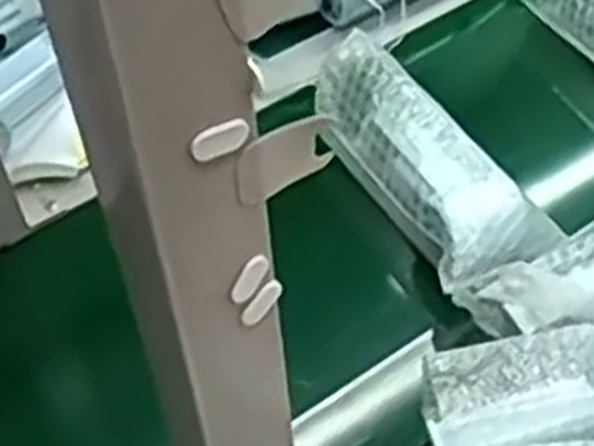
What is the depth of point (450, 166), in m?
0.720
